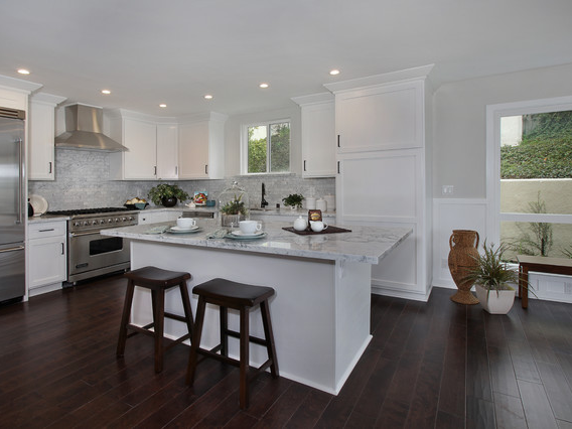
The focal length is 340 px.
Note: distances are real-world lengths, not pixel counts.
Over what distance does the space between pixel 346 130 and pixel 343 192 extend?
72 centimetres

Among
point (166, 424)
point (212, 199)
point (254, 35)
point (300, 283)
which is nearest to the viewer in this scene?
point (166, 424)

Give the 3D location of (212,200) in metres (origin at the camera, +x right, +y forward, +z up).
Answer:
(-1.24, 5.75, 0.23)

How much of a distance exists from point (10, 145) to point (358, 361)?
384 cm

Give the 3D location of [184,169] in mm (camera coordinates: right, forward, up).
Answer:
(-1684, 5615, 744)

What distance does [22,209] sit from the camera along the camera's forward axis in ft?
11.6

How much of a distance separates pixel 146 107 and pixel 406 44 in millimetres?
3645

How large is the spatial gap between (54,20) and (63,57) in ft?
2.46

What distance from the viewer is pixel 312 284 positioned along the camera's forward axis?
2.03 meters

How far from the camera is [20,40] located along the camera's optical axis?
268cm

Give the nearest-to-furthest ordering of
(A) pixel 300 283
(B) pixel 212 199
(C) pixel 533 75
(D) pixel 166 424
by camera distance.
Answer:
(D) pixel 166 424, (A) pixel 300 283, (C) pixel 533 75, (B) pixel 212 199

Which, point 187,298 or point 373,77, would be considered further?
point 373,77

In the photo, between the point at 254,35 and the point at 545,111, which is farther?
the point at 545,111

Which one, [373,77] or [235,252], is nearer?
[235,252]

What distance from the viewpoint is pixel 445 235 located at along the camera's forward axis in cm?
409

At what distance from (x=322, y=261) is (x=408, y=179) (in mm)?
2087

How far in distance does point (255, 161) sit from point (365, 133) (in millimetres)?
2162

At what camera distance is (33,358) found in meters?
2.40

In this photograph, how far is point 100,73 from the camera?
345cm

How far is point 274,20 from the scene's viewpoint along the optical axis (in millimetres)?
2462

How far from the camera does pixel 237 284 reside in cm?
212

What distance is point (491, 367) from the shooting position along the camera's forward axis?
90.7 inches

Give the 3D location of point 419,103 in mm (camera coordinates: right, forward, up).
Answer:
(1376, 3534, 1149)
